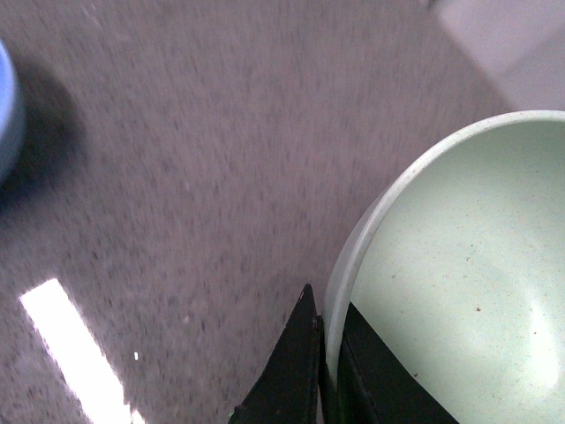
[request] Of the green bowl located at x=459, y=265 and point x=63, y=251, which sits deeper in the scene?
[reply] Point x=63, y=251
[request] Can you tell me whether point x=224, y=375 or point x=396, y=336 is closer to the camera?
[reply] Point x=396, y=336
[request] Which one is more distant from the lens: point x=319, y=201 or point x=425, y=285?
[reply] Point x=319, y=201
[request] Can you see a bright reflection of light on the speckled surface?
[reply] Yes, there is a bright white strip of reflected light on the surface.
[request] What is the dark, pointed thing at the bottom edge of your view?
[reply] It is my gripper, with its dark fingers at the rim of a bowl.
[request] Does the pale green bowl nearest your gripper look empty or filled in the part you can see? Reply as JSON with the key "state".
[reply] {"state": "empty"}
